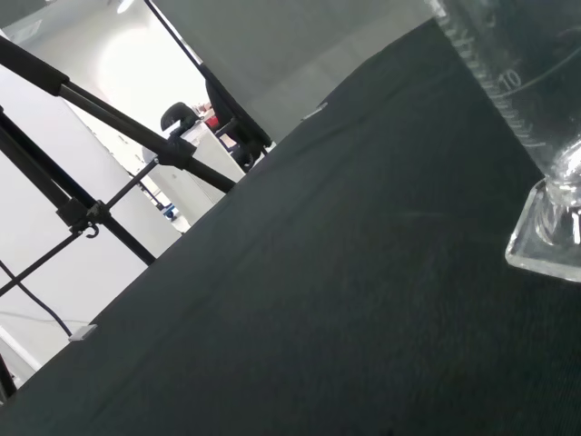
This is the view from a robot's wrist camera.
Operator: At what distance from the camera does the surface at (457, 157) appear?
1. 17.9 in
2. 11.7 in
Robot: 2. 11.7 in
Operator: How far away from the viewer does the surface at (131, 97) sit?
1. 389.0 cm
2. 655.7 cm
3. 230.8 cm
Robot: 2. 655.7 cm
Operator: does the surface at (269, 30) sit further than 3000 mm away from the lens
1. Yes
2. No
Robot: 2. No
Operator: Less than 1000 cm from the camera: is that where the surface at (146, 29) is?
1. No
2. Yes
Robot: 2. Yes
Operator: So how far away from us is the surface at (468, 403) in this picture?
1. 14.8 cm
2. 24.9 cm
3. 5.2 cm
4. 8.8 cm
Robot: 1. 14.8 cm
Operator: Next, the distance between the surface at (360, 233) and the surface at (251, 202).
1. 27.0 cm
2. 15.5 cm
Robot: 1. 27.0 cm
